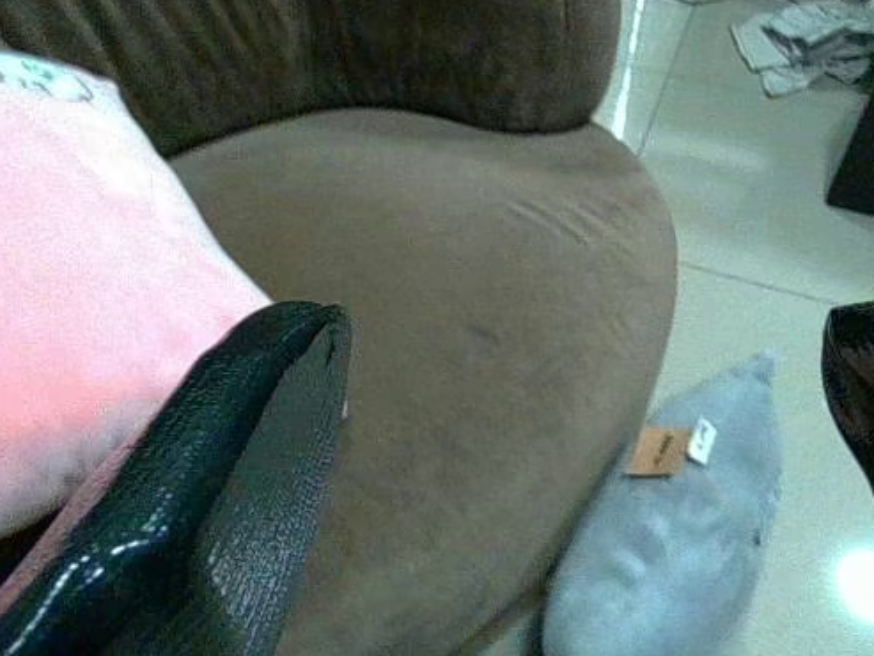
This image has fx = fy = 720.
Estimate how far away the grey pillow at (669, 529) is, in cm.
45.7
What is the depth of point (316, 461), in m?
0.087
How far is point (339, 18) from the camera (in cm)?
69.9
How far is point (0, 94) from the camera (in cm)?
45.1
